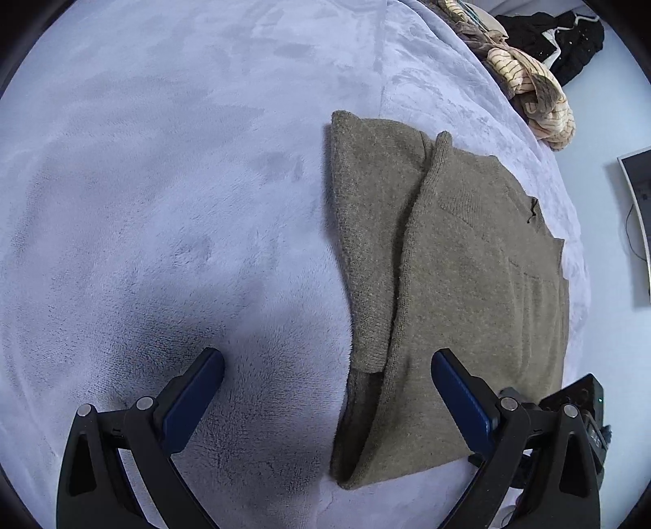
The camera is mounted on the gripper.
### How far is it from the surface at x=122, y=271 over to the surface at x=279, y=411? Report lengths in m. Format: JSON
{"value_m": 0.117}

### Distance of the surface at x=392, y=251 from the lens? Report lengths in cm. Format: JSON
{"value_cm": 16.0}

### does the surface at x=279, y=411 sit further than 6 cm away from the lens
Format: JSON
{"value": true}

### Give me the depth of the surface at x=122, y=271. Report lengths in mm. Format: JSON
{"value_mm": 103}

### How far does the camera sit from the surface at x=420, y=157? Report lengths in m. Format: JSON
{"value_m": 0.188}

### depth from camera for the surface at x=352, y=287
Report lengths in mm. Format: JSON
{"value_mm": 142}

